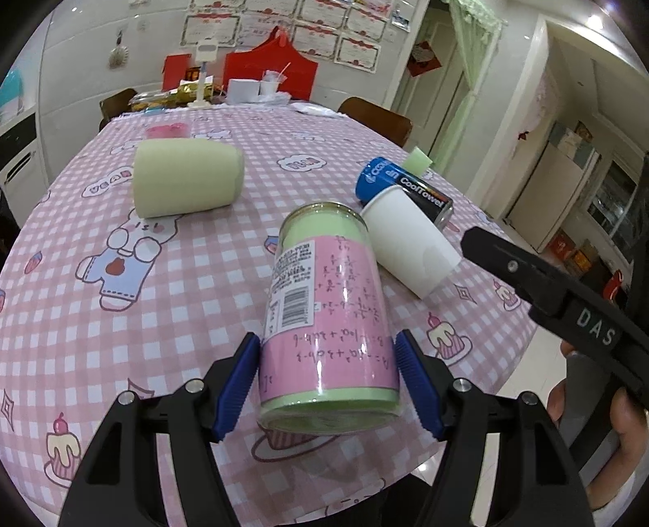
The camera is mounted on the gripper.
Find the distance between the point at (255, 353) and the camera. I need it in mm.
105 mm

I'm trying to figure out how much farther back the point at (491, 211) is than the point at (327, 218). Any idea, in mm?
2651 mm

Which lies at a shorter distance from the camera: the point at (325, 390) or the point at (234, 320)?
The point at (325, 390)

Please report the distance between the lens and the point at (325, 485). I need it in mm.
97 mm

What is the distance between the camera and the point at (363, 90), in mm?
1281 mm

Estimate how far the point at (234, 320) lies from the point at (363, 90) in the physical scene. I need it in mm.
1606 mm

